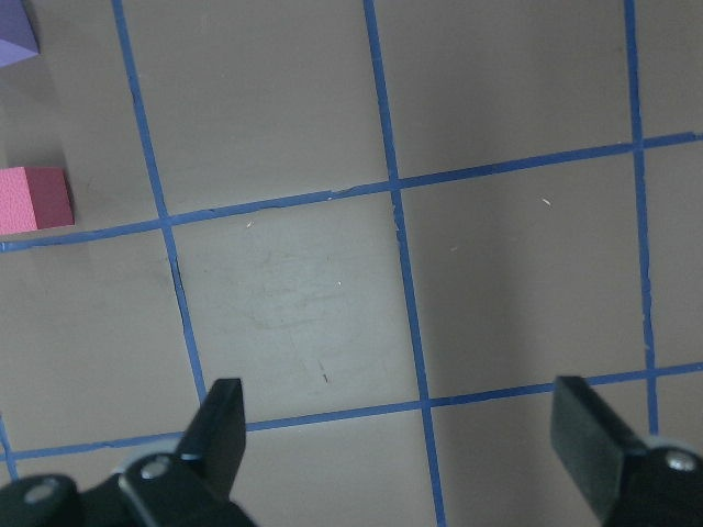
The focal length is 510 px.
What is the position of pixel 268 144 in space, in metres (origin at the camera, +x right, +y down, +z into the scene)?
(-0.092, -0.117, 0.514)

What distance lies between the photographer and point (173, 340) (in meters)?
0.556

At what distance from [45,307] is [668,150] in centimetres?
66.3

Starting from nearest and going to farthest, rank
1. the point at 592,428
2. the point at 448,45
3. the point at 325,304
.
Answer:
the point at 592,428, the point at 448,45, the point at 325,304

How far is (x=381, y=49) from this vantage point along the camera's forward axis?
494 millimetres

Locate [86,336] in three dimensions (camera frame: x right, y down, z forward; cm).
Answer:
(-29.9, 8.2, 55.8)

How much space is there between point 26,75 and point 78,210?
0.460ft

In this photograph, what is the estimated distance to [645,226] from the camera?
0.515 metres

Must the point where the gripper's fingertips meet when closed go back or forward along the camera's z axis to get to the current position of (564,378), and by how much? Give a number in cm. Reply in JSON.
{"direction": "back", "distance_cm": 2.0}

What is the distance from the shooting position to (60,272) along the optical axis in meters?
0.546

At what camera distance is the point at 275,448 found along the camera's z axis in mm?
574

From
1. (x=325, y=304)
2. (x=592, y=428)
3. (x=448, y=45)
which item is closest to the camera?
(x=592, y=428)

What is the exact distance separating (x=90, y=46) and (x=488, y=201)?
421 millimetres

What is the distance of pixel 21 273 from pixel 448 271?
0.454 meters

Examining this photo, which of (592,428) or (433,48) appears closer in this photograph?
(592,428)

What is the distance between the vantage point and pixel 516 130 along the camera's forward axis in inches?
19.80

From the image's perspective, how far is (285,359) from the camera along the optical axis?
555 mm

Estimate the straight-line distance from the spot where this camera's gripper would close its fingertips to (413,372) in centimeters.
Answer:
40.4

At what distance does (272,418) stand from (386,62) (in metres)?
0.393

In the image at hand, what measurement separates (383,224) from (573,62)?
0.239 m

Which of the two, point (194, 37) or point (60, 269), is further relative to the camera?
point (60, 269)

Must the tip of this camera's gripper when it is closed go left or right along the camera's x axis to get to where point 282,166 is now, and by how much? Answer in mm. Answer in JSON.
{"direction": "left", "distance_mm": 90}

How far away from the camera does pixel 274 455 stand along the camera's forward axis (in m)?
0.576

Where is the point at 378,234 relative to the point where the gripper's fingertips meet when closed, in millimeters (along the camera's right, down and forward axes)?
(7, -66, 367)

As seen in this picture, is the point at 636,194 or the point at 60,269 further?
the point at 60,269

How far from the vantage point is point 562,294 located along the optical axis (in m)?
0.531

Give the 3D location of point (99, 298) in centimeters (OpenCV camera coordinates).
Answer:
(-28.0, 3.9, 54.9)
